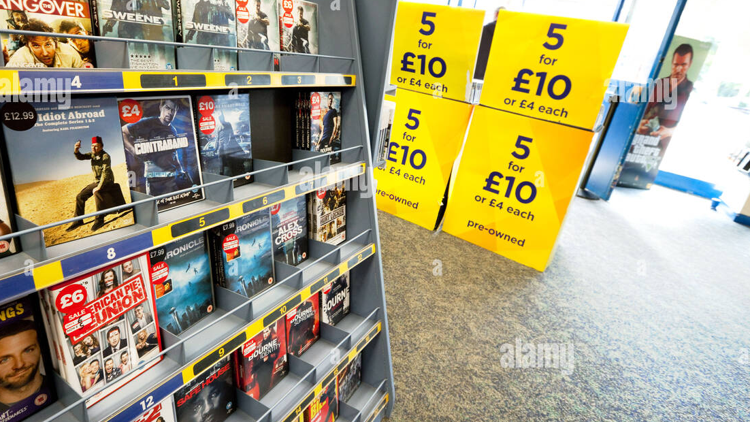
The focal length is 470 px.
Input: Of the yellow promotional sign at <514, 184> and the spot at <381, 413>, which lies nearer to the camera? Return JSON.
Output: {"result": "spot at <381, 413>"}
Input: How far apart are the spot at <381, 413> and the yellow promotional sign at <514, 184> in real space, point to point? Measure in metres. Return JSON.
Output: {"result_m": 1.24}
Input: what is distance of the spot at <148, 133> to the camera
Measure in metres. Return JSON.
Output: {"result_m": 0.80}
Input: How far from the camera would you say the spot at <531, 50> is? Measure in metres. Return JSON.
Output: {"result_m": 1.97}
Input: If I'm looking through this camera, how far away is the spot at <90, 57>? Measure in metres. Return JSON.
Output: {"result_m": 0.75}
